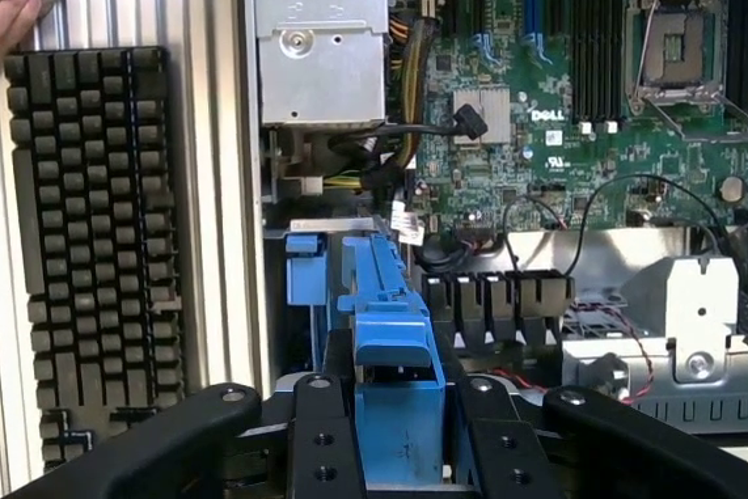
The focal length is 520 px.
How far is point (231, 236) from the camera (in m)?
0.430
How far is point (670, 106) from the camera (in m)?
0.413
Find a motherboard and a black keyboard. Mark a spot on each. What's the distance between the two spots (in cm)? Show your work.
Motherboard: at (603, 12), depth ~ 40.1 cm
Black keyboard: at (91, 108), depth ~ 39.2 cm
Offset in the image plane ~ 40.4 cm
Depth offset = 40.1 - 39.2 = 0.9 cm
Total distance = sqrt(offset in the image plane**2 + depth offset**2) = sqrt(40.4**2 + 0.9**2) = 40.4 cm
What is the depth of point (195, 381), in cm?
44.1
